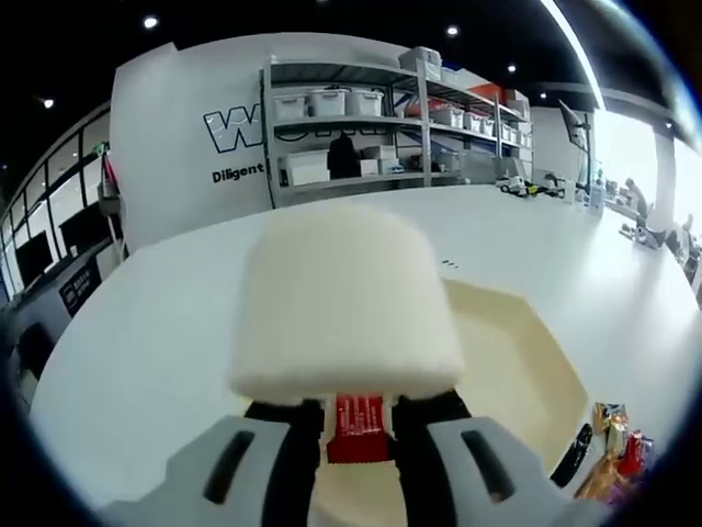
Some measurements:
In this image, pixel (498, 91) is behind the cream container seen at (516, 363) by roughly 268.7 cm.
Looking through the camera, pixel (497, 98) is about 214.1 cm away.
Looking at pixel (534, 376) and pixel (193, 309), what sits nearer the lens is pixel (534, 376).
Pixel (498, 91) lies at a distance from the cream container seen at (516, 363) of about 500.1 cm.
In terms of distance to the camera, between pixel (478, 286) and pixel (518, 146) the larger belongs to pixel (518, 146).
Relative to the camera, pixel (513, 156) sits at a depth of 314.1 cm.
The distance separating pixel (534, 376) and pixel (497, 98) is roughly 364.5 cm.
